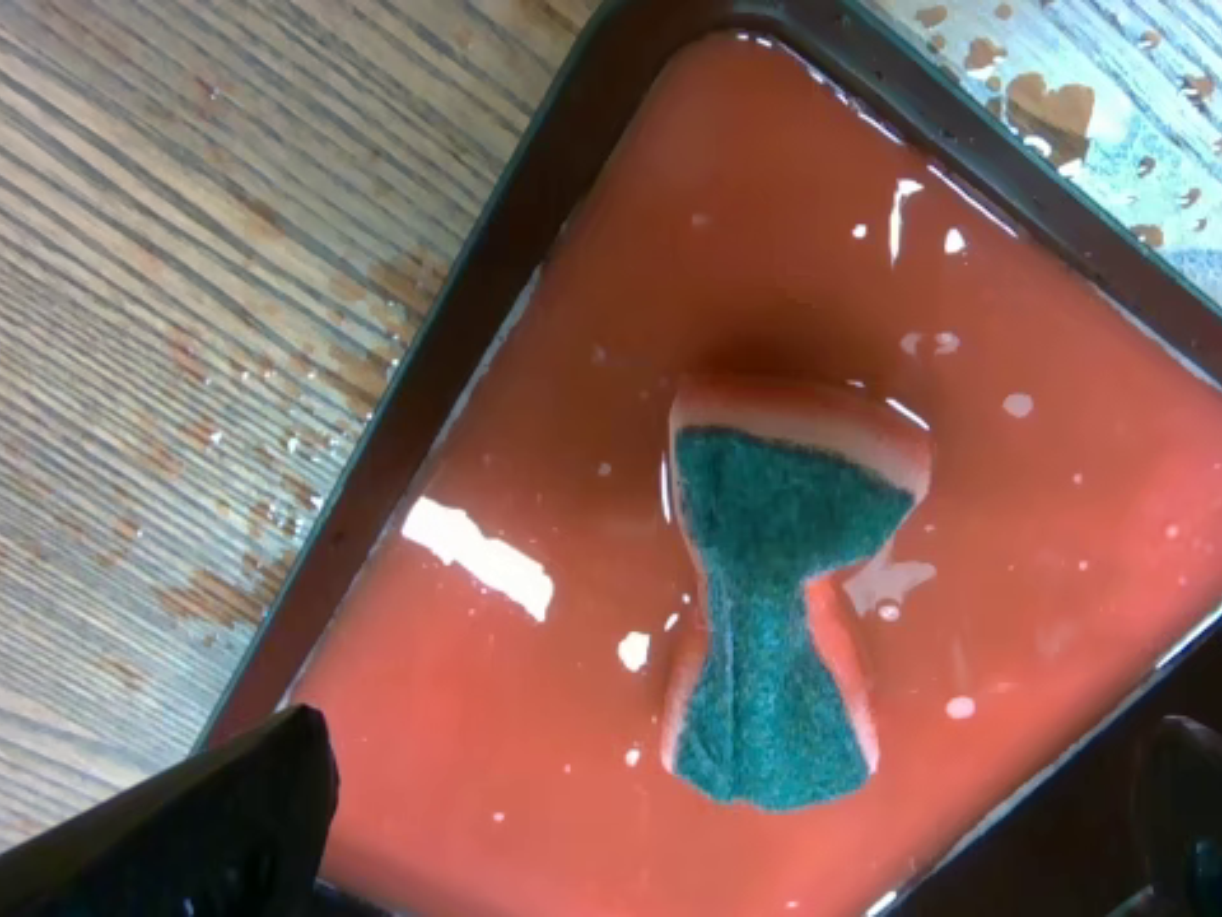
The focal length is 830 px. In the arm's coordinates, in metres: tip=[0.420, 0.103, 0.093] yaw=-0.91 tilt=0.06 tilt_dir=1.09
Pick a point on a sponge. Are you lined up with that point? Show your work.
Sponge: pixel (798, 459)
Spot straight below the gripper: (740, 501)
Error right in the picture ~ 0.010 m
Error up in the picture ~ 0.010 m
Picture right, in the arm's axes = (cos(yaw), sin(yaw)) = (cos(-0.91), sin(-0.91)) = (0.614, -0.790)
Picture up, in the arm's axes = (-sin(yaw), cos(yaw)) = (0.790, 0.614)
Move = error right * picture right + error up * picture up = 0.010 * (0.614, -0.790) + 0.010 * (0.790, 0.614) = (0.014, -0.002) m
Target = tip + move = (0.420, 0.103) + (0.014, -0.002) = (0.434, 0.101) m
Length of the move = sqrt(0.014**2 + (-0.002)**2) = 0.014 m
Lined up (within 0.02 m)? 0.014 < 0.02, so yes
